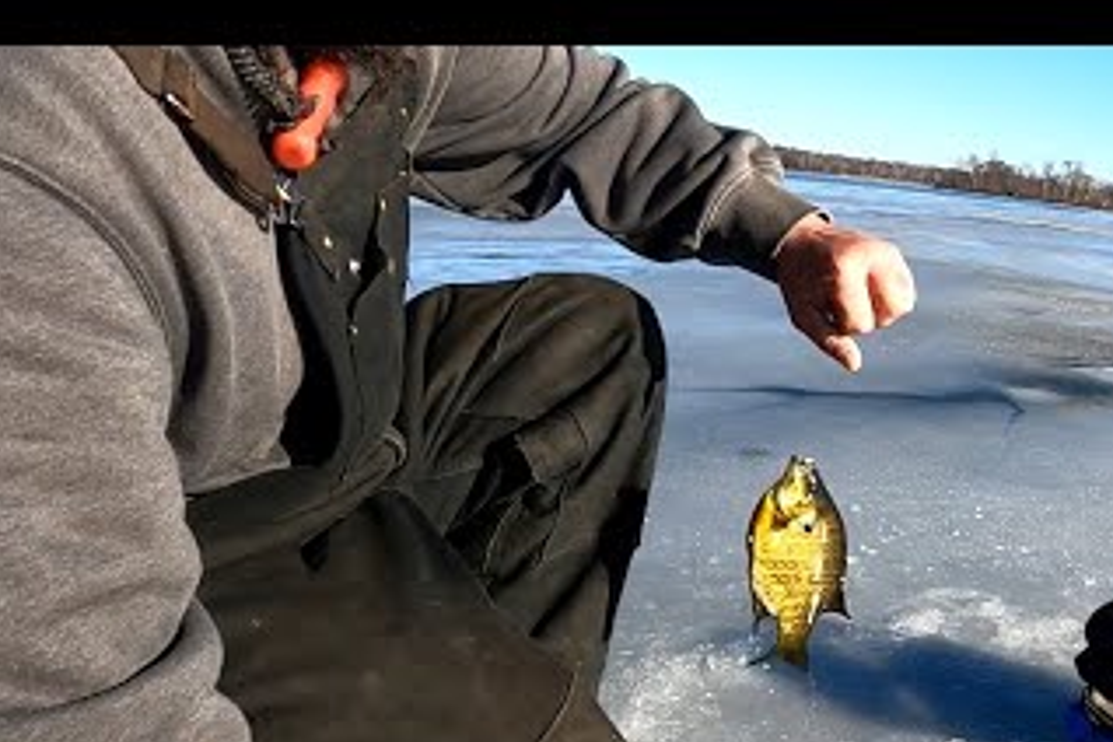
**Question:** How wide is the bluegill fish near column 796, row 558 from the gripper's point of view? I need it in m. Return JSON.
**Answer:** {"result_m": 0.08}

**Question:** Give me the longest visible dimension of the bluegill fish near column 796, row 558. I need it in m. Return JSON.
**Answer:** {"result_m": 0.16}

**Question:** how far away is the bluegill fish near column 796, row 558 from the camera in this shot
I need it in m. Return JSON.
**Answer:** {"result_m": 1.33}

